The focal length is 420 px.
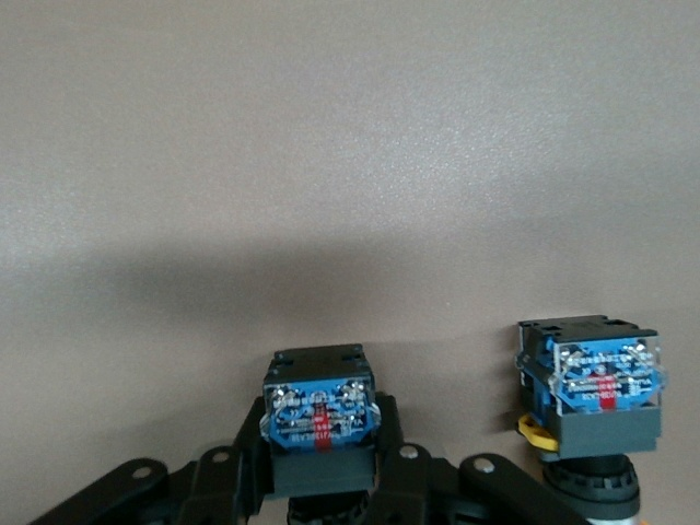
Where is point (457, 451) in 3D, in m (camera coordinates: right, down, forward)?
(0.040, 0.070, 0.158)

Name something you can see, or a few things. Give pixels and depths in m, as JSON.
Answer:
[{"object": "yellow cap", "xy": [537, 433], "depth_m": 0.138}, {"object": "button", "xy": [319, 416], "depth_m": 0.128}]

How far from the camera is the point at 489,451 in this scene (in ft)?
0.520

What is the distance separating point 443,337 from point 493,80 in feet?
0.300

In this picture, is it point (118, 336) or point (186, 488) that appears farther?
point (118, 336)

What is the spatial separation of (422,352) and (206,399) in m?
0.081

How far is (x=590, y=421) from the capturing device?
0.418 ft

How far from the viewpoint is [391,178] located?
147 mm

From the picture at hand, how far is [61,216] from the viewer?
147mm

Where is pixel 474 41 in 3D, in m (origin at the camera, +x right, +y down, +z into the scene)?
(0.041, -0.076, 0.143)

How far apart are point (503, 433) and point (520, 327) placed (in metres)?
0.041

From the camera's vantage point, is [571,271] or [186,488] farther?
[571,271]

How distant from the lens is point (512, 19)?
0.142 meters

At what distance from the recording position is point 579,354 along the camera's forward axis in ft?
0.418

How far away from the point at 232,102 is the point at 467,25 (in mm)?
84

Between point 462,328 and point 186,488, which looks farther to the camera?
point 462,328

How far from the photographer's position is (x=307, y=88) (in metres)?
0.144

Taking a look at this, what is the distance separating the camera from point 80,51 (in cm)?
14.1
